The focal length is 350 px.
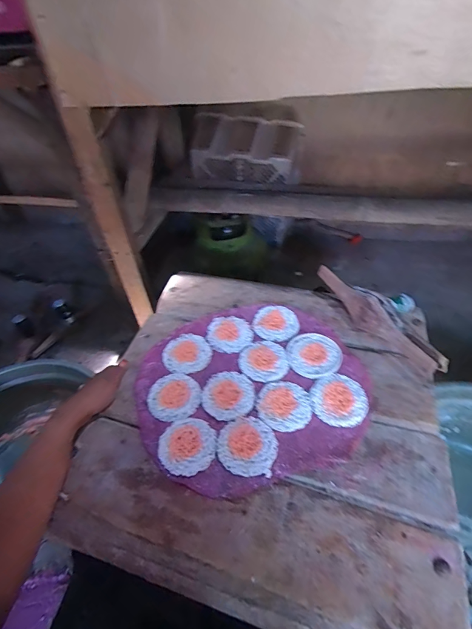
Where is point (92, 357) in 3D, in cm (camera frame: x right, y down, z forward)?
(-44.6, 13.5, 107.5)

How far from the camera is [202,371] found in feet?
1.87

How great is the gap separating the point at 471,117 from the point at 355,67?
904mm

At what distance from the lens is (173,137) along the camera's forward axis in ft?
3.99

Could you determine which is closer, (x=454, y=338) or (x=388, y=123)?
(x=454, y=338)

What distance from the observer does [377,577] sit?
14.56 inches

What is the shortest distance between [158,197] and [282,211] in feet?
1.22

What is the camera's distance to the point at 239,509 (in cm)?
42.4

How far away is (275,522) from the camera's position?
0.41 m

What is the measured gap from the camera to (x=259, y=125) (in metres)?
1.07

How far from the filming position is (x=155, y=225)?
3.093 feet

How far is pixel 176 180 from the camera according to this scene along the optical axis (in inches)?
48.49

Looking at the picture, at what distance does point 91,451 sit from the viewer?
489 millimetres

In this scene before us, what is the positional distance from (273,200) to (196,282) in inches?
13.83

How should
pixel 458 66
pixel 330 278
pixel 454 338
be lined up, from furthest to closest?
pixel 454 338, pixel 330 278, pixel 458 66

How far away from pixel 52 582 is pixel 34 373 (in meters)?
0.43

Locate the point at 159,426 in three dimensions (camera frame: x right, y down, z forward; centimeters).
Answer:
(-11.2, 16.4, 50.5)

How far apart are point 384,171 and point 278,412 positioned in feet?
3.73

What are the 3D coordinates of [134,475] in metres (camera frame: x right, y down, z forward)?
(-0.135, 0.214, 0.458)

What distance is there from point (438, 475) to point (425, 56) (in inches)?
22.08

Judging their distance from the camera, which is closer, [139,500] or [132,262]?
[139,500]

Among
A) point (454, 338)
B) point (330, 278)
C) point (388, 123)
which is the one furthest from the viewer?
point (388, 123)

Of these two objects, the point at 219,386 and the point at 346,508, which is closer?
the point at 346,508
